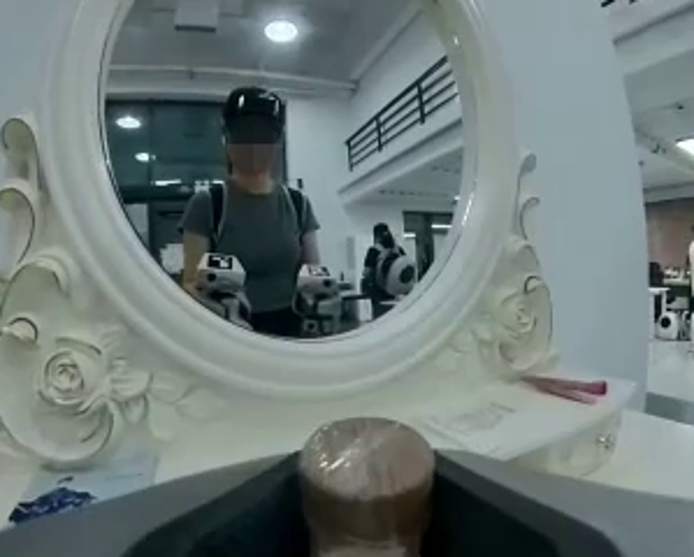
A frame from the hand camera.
> How far into the scene is the spot at 182,411, counting from the camera?
Options: 93 millimeters | 289 millimeters | 164 millimeters
289 millimeters
> What's the depth to the spot at 154,77?
Options: 3932 millimeters | 2028 millimeters
3932 millimeters
> What's the camera depth reading for the spot at 45,237?
Options: 240 millimeters | 405 millimeters
240 millimeters
> Which one is more distant from the lens: the spot at 89,395 or the spot at 247,400?
Options: the spot at 89,395 | the spot at 247,400
the spot at 247,400
> Distance of the spot at 56,254 relative to the spot at 107,256?
Options: 441 millimeters | 46 millimeters | 97 millimeters | 207 millimeters
46 millimeters
